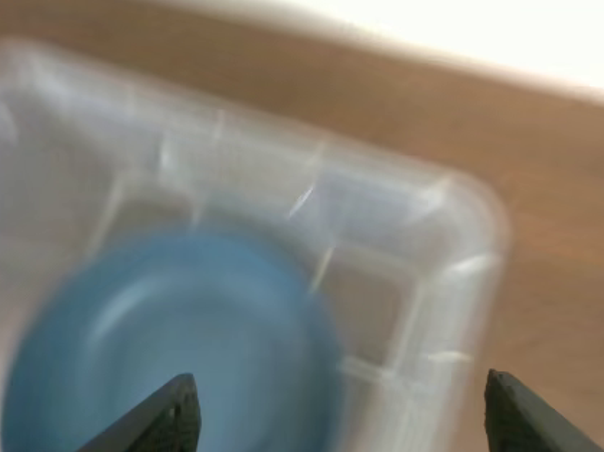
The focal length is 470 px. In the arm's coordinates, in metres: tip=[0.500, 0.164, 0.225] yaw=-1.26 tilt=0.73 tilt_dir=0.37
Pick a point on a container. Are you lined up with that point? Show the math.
Container: pixel (74, 156)
Spot straight below the gripper: (351, 380)
Gap right in the image ≈ -0.224 m
Gap up in the image ≈ 0.173 m
Image right, in the arm's axes = (cos(yaw), sin(yaw)) = (cos(-1.26), sin(-1.26)) = (0.306, -0.952)
Image up, in the arm's axes = (-sin(yaw), cos(yaw)) = (0.952, 0.306)
Move = gap right * image right + gap up * image up = -0.224 * (0.306, -0.952) + 0.173 * (0.952, 0.306) = (0.096, 0.266) m
New position = tip + move = (0.500, 0.164) + (0.096, 0.266) = (0.596, 0.430) m
Length of the move = sqrt(0.096^2 + 0.266^2) = 0.283 m
Lined up (within 0.02 m)? 0.283 >= 0.02, so no
